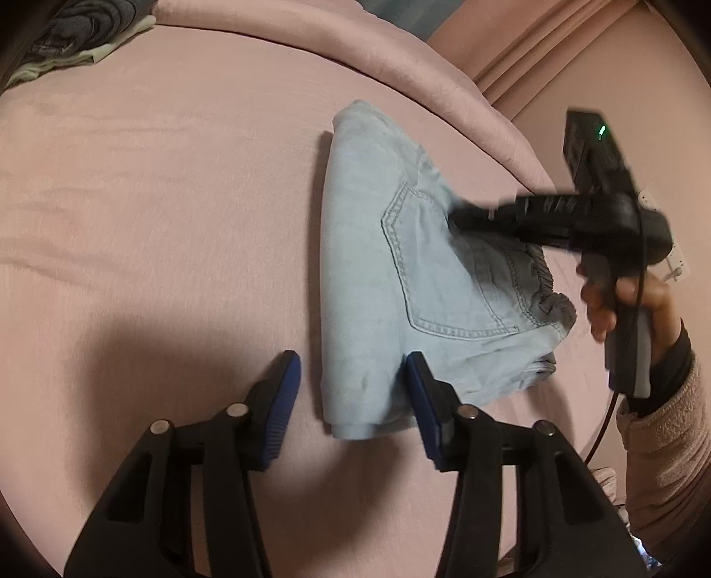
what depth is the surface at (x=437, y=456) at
approximately 6.8 cm
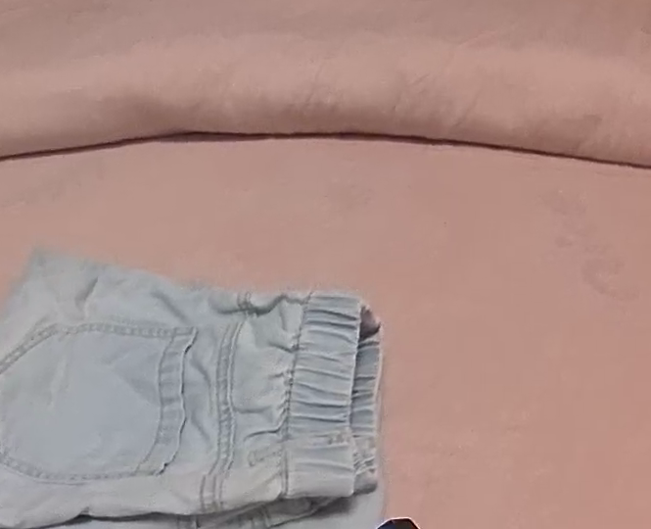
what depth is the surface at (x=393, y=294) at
approximately 37.0 cm
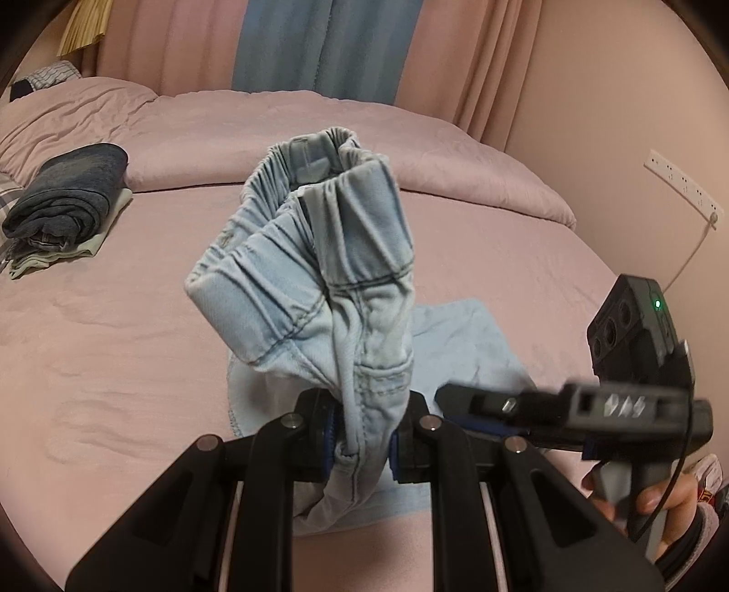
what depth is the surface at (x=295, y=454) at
approximately 6.8 cm
